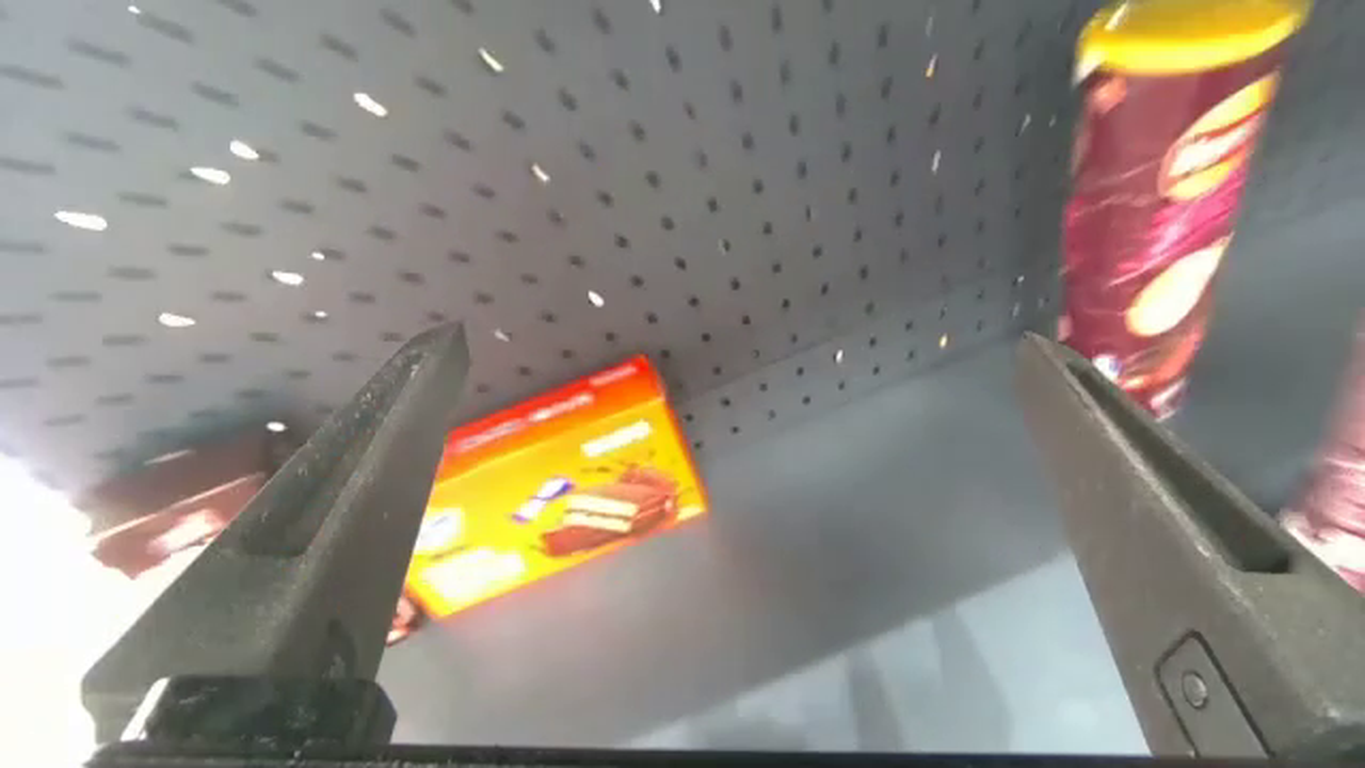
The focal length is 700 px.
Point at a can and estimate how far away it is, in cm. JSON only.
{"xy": [1178, 56], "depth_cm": 26.3}
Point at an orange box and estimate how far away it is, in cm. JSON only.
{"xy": [566, 476], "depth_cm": 37.1}
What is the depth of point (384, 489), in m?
0.09
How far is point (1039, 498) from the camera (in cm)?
37.7
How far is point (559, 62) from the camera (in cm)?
29.1
